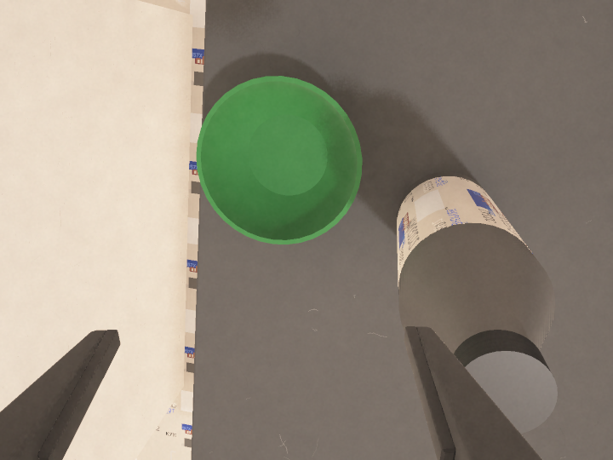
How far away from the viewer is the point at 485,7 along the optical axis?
297 millimetres

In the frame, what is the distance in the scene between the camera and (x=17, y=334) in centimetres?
70.9

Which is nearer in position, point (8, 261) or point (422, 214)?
point (422, 214)

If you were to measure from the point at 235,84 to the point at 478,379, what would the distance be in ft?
0.82

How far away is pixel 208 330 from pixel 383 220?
0.16m

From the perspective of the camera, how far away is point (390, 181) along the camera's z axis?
0.34 m

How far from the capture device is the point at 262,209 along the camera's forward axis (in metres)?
0.34

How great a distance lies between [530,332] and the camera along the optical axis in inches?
6.83

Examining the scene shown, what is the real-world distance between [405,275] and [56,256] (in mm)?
701

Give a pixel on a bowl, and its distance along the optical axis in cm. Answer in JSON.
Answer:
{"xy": [278, 160], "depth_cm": 34.0}

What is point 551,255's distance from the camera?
33.4 centimetres

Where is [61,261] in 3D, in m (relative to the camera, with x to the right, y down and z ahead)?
(-0.380, 0.048, 0.788)

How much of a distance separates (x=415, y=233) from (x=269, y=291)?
161 mm

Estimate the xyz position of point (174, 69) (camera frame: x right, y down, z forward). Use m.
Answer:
(-0.284, -0.347, 1.097)

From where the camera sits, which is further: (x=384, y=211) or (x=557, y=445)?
(x=557, y=445)

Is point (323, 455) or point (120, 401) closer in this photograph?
point (323, 455)

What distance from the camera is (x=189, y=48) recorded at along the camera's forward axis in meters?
1.16

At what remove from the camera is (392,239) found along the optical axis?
34.8 cm

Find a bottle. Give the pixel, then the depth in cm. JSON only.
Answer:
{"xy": [478, 291], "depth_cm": 18.1}
